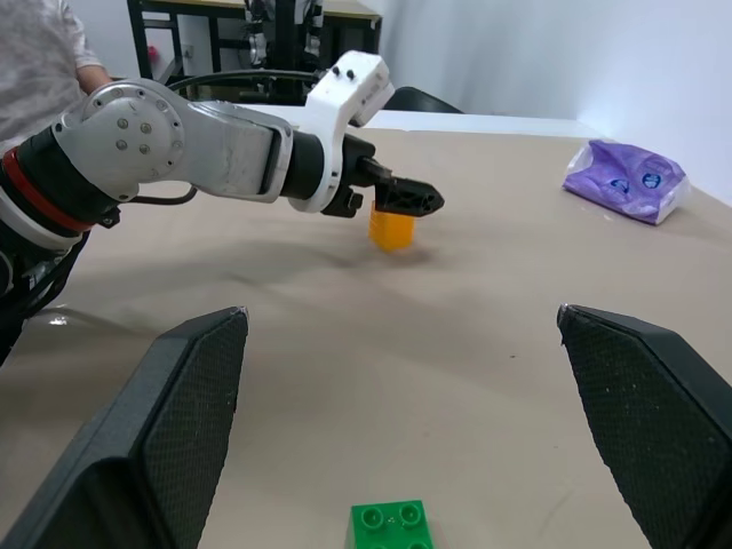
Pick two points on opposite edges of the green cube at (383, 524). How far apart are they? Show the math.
True span ~ 3.1 cm
Edge pixels: (350, 524), (427, 524)
Span in the image = 427 - 350 = 77 px
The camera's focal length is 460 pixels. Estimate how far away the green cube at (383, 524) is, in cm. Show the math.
Depth = focal length * true span / span in the image = 460 * 3.1 / 77 = 18.5 cm
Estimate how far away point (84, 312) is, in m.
0.318
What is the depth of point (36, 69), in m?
0.984
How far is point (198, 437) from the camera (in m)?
0.073
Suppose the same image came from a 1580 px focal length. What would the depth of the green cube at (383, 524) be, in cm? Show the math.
Depth = focal length * true span / span in the image = 1580 * 3.1 / 77 = 63.6 cm
